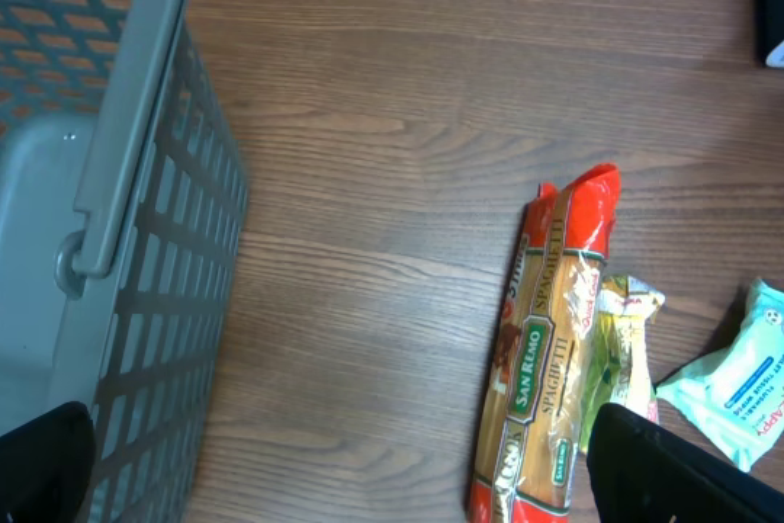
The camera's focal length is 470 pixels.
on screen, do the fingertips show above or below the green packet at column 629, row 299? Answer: below
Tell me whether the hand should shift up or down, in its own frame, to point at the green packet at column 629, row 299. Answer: down
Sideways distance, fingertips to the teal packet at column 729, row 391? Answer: right: 0.298 meters
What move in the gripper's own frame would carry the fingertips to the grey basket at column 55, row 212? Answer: left: 0.262 meters, down: 0.080 meters, forward: 0.346 meters
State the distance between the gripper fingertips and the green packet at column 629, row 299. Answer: 0.332 meters
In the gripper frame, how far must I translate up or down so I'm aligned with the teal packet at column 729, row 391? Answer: down: 0.169 meters
